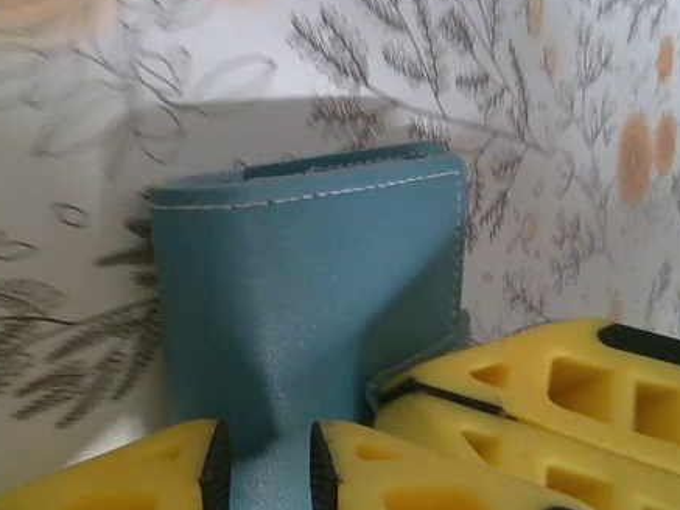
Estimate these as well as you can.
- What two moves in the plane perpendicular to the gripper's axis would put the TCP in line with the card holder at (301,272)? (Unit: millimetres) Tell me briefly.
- Shift 5 millimetres to the right and 21 millimetres up.
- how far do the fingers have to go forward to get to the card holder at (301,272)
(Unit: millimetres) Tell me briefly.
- Approx. 17 millimetres.
